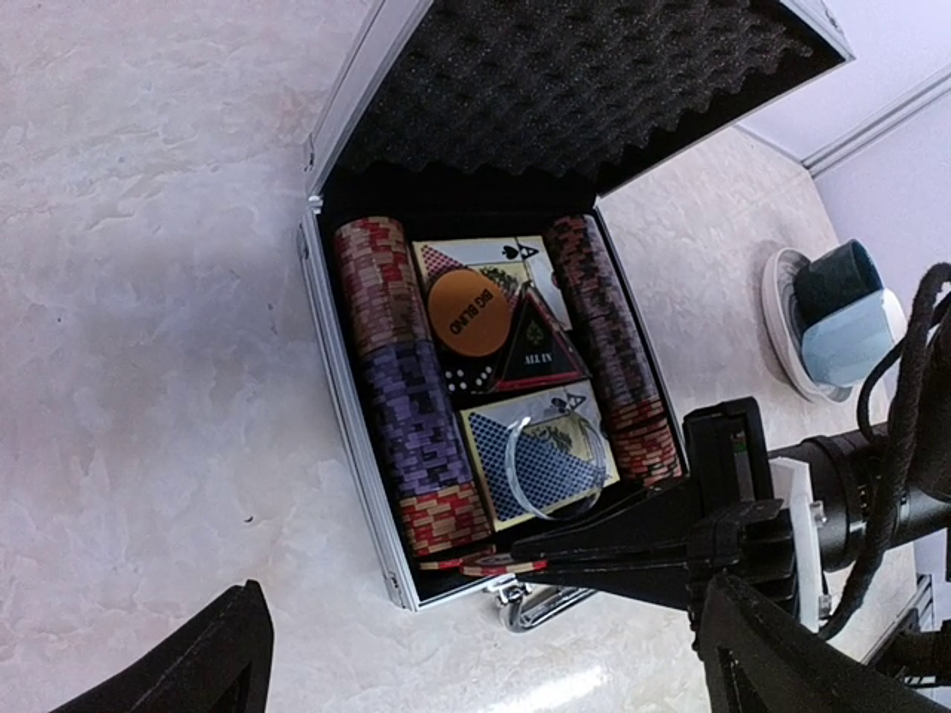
How much does the wrist need to advance for the fingertips to be even with the orange disc? No need to be exact. Tell me briefly.
Approximately 196 millimetres.
does the gripper's pointing line pass within 30 millimetres of the orange disc
(yes/no)
yes
